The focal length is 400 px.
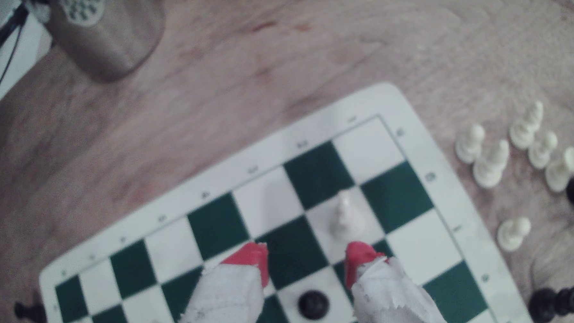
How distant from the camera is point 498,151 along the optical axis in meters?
0.20

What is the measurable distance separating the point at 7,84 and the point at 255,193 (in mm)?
465

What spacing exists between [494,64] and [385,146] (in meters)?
0.12

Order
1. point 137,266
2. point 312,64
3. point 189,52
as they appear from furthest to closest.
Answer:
point 189,52
point 312,64
point 137,266

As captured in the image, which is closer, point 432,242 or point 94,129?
point 432,242

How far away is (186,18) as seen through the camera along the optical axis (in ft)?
1.16

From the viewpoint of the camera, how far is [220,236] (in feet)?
0.84

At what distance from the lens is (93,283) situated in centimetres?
26.1

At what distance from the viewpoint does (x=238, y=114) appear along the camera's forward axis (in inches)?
11.53

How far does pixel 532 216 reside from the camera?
0.22 meters

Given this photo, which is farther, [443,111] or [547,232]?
[443,111]

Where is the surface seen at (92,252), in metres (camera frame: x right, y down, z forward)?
(-0.157, 0.071, 0.272)

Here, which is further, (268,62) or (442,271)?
(268,62)

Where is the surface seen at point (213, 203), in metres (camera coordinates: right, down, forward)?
(-0.051, 0.029, 0.267)

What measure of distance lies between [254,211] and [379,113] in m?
0.11

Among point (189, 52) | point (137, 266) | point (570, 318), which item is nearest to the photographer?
point (570, 318)

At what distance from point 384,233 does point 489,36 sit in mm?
192

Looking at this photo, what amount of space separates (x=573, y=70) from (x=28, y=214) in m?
0.53

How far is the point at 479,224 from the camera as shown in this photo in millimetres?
224

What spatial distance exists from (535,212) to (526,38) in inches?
6.30

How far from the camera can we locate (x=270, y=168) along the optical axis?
0.27 m

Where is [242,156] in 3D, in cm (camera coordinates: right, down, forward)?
(-3.1, -0.4, 27.8)

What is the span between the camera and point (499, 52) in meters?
0.27
